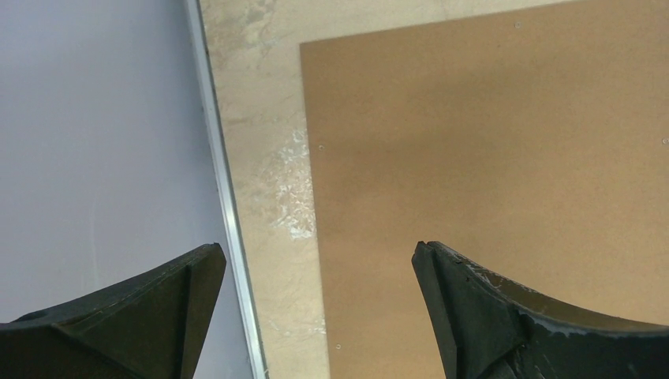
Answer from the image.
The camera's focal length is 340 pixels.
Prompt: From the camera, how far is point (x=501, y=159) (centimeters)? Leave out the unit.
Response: 29.4

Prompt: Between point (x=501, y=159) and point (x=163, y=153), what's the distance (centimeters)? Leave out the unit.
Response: 30.3

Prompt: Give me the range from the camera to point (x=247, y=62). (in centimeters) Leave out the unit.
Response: 32.5

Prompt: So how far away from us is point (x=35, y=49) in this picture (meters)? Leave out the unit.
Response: 0.208

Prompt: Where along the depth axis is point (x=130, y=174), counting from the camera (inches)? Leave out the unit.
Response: 10.6

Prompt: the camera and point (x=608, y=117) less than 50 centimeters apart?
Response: Yes.

